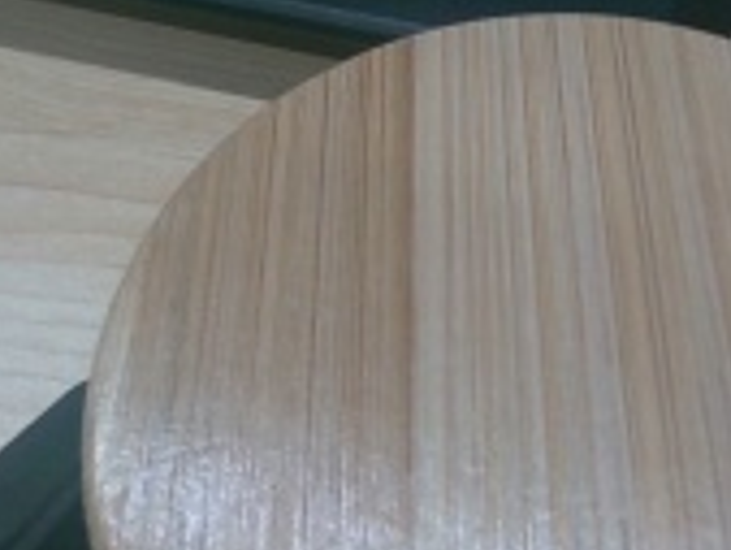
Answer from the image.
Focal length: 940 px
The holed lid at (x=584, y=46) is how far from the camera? No holed lid in view, so I can't say.
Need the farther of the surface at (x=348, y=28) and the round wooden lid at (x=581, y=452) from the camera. The farther one is the surface at (x=348, y=28).
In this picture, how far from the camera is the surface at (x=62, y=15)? About 218 millimeters.
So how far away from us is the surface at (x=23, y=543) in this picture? Close to 64 millimeters.
